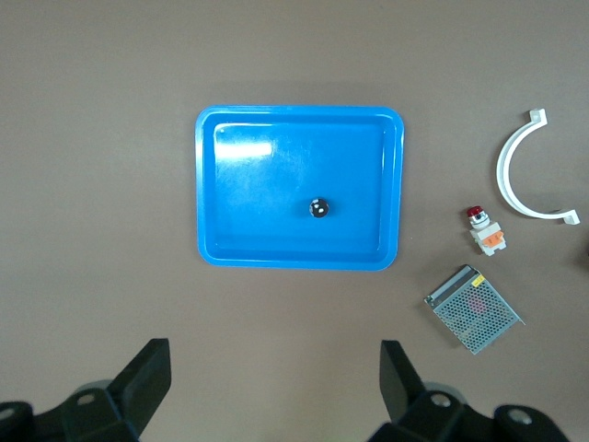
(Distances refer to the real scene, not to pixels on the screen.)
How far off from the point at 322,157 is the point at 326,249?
0.16m

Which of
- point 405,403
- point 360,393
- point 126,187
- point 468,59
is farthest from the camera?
point 360,393

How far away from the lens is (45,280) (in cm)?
65.4

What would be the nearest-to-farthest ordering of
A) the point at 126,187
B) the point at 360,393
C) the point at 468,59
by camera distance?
the point at 468,59
the point at 126,187
the point at 360,393

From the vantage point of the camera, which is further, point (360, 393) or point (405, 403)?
point (360, 393)

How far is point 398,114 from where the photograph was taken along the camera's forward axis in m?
0.58

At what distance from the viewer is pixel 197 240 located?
63.2 cm

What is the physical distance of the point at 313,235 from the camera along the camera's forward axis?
62.0 centimetres

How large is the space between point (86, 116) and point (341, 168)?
44.6 cm

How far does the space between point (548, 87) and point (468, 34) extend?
0.508 ft

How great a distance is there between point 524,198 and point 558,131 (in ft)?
0.39

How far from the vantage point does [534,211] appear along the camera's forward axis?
1.893ft

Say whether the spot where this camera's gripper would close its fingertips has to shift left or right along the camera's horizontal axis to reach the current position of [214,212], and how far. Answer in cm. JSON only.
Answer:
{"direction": "left", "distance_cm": 13.2}

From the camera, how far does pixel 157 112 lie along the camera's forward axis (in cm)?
60.0

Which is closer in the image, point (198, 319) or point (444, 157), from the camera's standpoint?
point (444, 157)

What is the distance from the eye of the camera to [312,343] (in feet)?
2.14

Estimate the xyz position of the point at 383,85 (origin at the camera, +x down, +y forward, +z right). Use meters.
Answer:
(-0.228, 0.579, 0.140)

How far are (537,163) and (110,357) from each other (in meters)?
0.84

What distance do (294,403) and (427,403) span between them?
0.64 m

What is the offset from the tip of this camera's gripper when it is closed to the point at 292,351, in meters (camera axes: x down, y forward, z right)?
(0.170, 0.492, 0.001)

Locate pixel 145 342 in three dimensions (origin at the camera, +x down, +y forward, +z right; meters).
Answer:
(0.220, 0.665, -0.284)

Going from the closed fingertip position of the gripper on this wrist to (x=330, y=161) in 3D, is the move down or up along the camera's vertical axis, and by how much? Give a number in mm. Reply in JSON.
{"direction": "up", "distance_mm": 168}

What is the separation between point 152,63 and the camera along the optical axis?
58.8cm

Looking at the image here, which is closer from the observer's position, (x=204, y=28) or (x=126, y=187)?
(x=204, y=28)

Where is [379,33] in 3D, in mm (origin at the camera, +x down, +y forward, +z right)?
(-306, 567, 132)

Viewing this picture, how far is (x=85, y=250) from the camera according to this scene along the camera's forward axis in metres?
0.64

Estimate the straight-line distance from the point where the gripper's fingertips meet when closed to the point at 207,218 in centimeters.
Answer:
46.6
